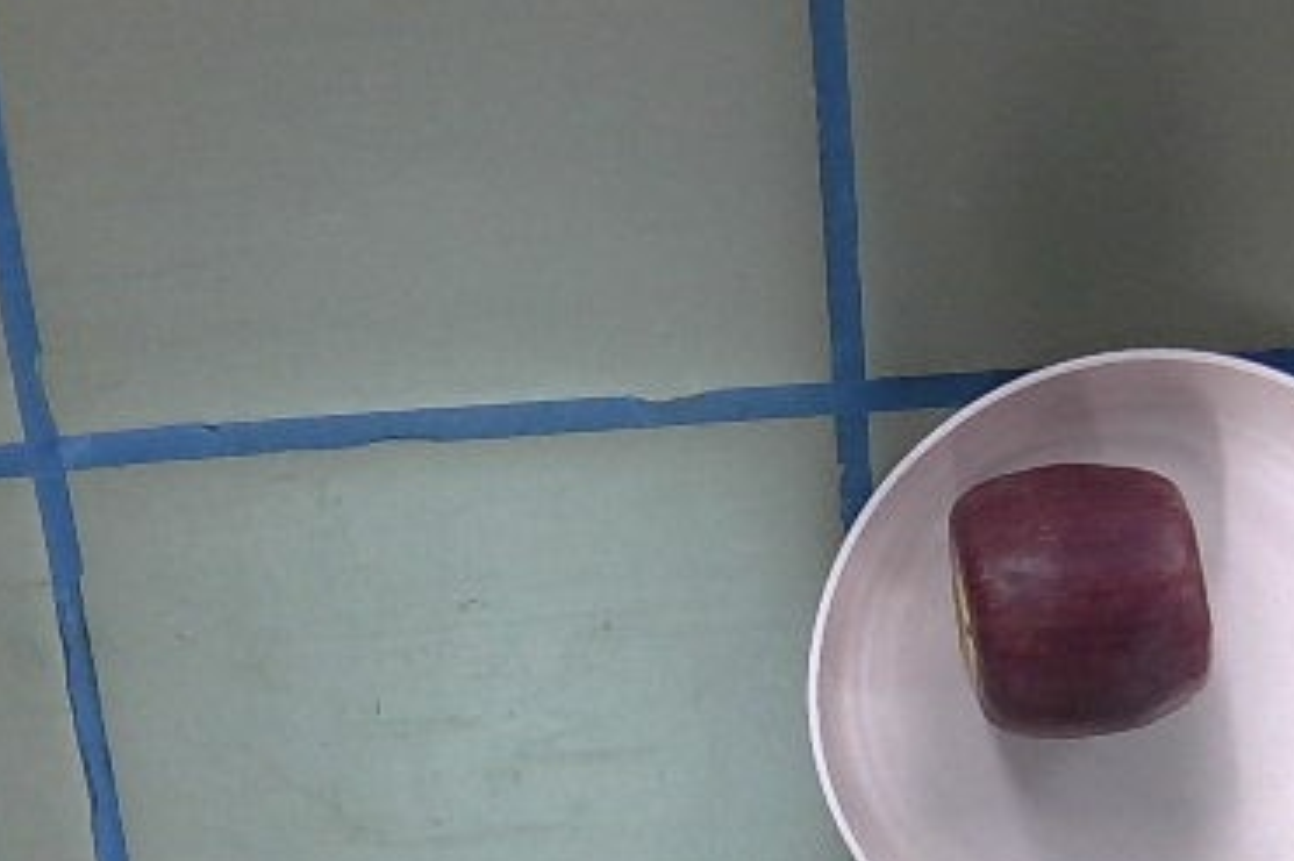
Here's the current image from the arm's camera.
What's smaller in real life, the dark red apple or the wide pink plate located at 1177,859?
dark red apple
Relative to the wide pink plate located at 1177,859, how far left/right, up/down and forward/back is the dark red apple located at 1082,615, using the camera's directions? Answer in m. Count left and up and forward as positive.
+0.043, +0.074, -0.095
